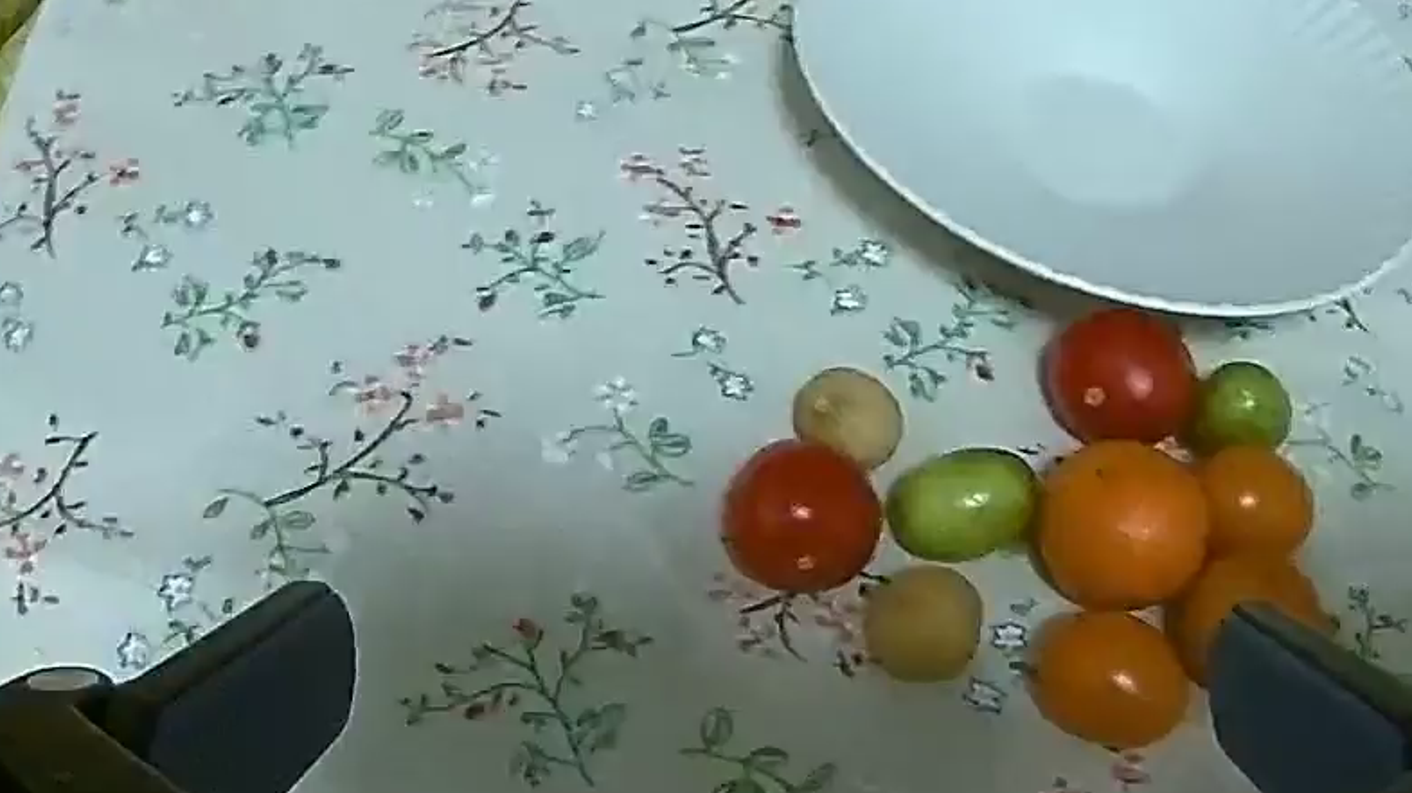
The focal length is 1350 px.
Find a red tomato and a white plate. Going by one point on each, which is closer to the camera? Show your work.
Red tomato: at (797, 506), depth ≈ 30.5 cm
White plate: at (1146, 108), depth ≈ 44.6 cm
Compare the depths: 30.5 < 44.6
Closer: red tomato
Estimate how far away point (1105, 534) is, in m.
0.306
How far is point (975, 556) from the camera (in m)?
0.322
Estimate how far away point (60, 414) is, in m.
0.318
